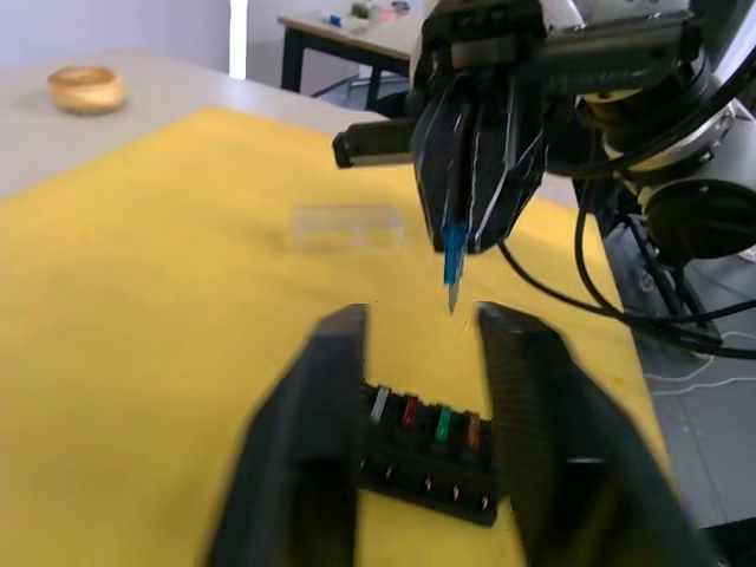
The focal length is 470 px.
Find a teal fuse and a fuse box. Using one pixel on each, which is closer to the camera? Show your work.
Teal fuse: pixel (454, 253), depth ~ 10.4 cm
Fuse box: pixel (432, 456), depth ~ 22.9 cm
Depths: 10.4 < 22.9
Closer to the camera: teal fuse
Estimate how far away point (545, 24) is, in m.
0.14
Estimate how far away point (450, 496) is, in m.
0.22
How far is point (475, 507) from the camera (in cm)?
22.3
